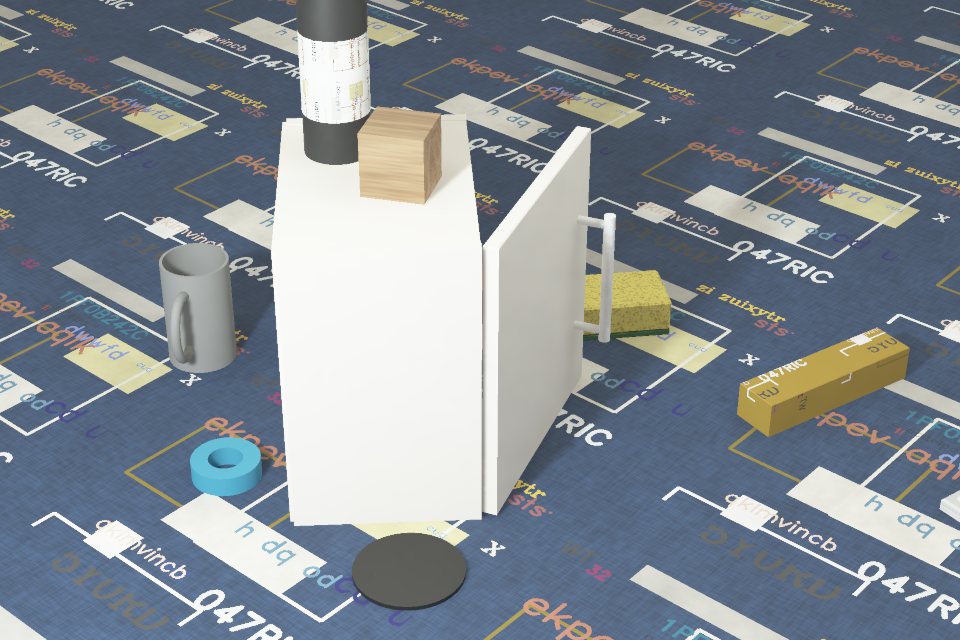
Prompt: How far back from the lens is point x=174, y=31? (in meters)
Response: 2.48 m

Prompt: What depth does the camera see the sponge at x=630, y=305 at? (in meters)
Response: 1.78 m

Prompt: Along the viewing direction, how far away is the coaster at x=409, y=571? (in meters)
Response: 1.48 m

